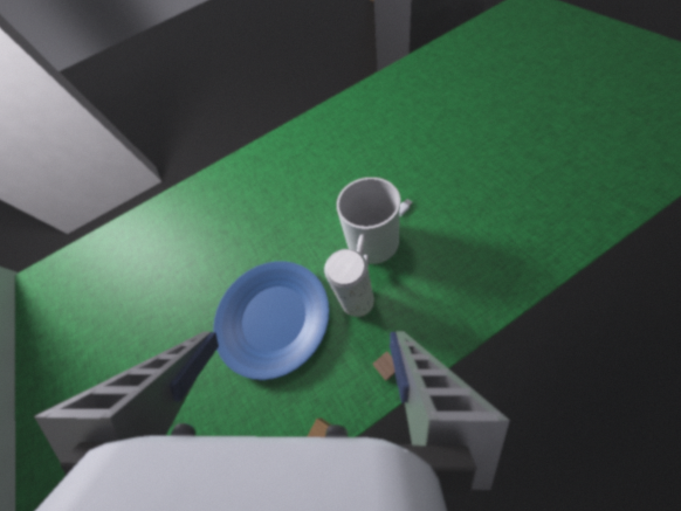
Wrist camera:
Measure the block at pixel <385, 366> to the mug at pixel <369, 211>, straight line. Tell me briefly.
Answer: Roughly 26.0 cm.
Point <579, 371> from the can at pixel <350, 281>, distance? Answer in a sentence.
Answer: It's about 128.7 cm.
Am I right that the can at pixel <350, 281> is closer to the camera than the mug at pixel <369, 211>, or not?
Answer: yep
Is the block at pixel <385, 366> nearer to the camera than point <579, 371>, or the other way round? Answer in a sentence.
Answer: It's the block at pixel <385, 366>.
How far away from the viewer does the USB stick at pixel <405, 206> sit? Answer in a sentence.
Answer: I'd say 51.6 cm.
What distance is the plate at pixel <270, 319> from the camera at? Tell me briefly.
Answer: About 46.0 cm.
Which has the larger distance to the camera, point <431, 152> or point <593, 206>? Tell me briefly.
Answer: Point <431, 152>.
